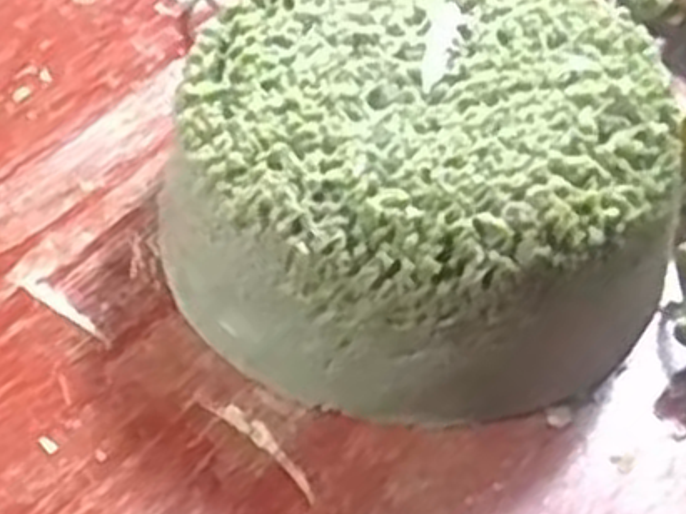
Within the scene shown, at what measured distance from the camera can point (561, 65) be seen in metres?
0.25

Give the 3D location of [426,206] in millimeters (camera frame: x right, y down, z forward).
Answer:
(15, -9, 221)

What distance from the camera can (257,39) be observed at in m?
0.25

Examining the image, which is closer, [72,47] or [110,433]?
[110,433]

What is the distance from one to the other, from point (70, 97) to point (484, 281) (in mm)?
131

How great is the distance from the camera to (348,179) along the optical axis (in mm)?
225

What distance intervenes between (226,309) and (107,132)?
0.237 feet

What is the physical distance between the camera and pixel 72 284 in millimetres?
265

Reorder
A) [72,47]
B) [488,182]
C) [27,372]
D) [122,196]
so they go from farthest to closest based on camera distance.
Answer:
[72,47] > [122,196] > [27,372] > [488,182]

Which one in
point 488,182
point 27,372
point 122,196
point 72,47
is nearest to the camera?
point 488,182

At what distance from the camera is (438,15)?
254mm

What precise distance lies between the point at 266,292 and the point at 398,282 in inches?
1.08

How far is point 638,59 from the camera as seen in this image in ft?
0.82

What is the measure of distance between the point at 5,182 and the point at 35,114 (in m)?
0.02

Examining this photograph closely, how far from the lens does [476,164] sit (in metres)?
0.23

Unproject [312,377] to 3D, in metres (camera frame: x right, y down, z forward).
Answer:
(-0.006, 0.024, 0.240)

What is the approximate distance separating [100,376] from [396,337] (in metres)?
0.06

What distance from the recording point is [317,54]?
0.817ft

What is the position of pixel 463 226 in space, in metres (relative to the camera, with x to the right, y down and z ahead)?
(0.022, -0.006, 0.219)

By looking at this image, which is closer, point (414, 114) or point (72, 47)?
point (414, 114)

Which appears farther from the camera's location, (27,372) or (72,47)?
(72,47)

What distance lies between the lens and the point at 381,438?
0.24 m

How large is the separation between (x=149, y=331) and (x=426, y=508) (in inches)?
2.75
